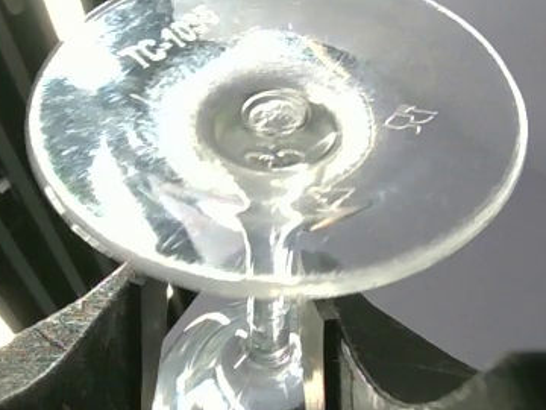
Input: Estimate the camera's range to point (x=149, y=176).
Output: 5.1in.
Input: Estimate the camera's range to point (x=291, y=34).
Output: 6.1in.
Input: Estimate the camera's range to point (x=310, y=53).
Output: 6.0in.
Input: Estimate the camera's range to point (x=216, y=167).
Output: 5.2in.
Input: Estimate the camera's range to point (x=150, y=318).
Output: 5.2in.
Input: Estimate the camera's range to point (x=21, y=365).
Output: 3.3in.
